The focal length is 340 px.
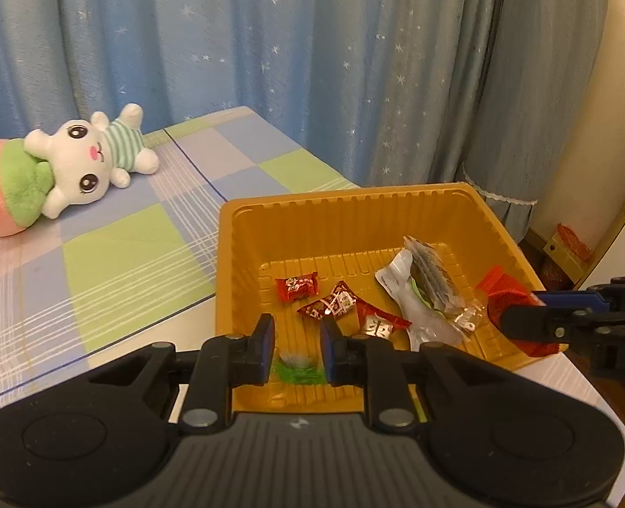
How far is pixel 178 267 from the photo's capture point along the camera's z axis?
0.337 metres

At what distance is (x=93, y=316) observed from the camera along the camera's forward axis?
11.21 inches

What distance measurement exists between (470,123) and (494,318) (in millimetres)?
1192

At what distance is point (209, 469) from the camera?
47mm

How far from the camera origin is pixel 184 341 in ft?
0.918

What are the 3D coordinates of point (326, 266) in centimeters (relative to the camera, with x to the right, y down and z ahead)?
(1.5, 1.3, 34.9)

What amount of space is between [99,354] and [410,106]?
3.835 feet

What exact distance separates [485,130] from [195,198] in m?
1.064

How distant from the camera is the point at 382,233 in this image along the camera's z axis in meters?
0.355

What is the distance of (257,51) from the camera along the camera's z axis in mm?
684

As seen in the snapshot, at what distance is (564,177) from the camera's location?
1.129 meters

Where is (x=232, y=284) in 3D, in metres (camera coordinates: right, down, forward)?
(-0.061, 0.023, 0.249)

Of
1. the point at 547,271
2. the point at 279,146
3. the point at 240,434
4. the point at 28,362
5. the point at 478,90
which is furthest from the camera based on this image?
the point at 547,271

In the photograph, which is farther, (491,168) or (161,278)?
(491,168)

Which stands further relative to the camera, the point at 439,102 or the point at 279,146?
the point at 439,102

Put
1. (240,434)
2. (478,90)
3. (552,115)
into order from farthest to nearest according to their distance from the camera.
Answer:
(478,90) → (552,115) → (240,434)

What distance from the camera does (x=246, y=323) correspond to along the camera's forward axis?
0.255 metres

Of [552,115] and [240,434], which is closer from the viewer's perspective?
[240,434]

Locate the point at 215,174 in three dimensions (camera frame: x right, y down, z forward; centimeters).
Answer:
(-13.7, -11.3, 45.6)

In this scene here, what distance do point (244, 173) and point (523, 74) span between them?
950 millimetres

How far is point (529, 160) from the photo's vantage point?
38.92 inches

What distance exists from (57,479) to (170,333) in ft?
0.871

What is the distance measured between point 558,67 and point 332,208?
1.000 metres
